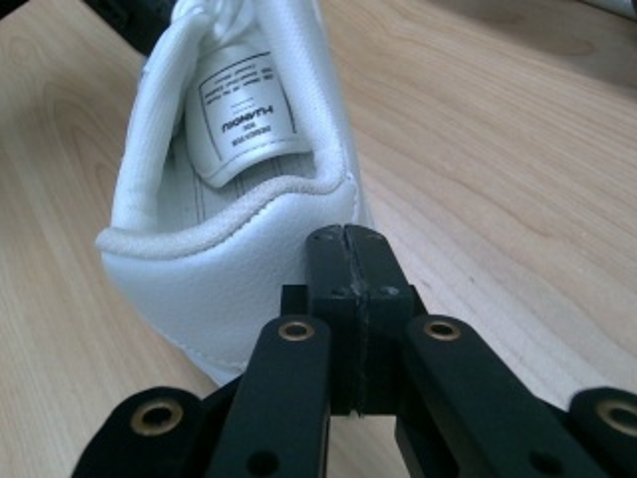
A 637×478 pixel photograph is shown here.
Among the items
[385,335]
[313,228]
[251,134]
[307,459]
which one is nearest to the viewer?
[307,459]

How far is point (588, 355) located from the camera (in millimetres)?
149

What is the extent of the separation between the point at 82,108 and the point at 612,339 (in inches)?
12.69

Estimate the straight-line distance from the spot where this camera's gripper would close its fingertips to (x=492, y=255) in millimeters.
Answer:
87

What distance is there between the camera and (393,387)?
0.262 ft

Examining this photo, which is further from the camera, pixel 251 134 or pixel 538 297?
pixel 538 297

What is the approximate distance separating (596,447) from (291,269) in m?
0.072

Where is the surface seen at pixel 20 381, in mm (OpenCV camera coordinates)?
(-140, 67, 199)

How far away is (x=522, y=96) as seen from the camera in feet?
0.678

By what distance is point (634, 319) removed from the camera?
5.92 inches

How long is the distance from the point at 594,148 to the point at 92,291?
0.789 ft

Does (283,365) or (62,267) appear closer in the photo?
(283,365)

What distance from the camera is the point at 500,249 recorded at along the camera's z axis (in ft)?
0.570

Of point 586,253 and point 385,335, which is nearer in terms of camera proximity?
point 385,335

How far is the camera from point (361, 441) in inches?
6.00

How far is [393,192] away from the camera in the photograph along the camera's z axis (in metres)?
0.199

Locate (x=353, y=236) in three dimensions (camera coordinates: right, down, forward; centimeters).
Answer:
(0.9, -0.1, 10.8)

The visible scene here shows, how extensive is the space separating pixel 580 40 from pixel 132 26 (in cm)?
21.0

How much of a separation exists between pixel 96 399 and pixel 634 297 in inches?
8.48

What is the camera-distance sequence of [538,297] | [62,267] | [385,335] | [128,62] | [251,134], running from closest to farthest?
[385,335], [251,134], [538,297], [62,267], [128,62]

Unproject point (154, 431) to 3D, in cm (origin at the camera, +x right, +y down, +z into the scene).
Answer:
(-2.1, 2.4, 5.4)

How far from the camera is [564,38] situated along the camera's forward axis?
0.217 metres

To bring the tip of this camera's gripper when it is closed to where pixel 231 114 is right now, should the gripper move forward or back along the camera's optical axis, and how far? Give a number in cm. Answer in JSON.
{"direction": "forward", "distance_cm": 2.8}

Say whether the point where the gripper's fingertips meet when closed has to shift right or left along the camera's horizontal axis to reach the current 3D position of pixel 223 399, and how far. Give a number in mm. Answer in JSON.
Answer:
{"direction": "left", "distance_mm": 20}

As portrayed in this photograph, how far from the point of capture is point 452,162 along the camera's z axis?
7.81 inches

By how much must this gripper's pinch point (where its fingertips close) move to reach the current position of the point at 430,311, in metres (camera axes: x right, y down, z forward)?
(0.037, 0.022, 0.056)

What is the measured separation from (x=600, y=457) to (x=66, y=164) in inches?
11.67
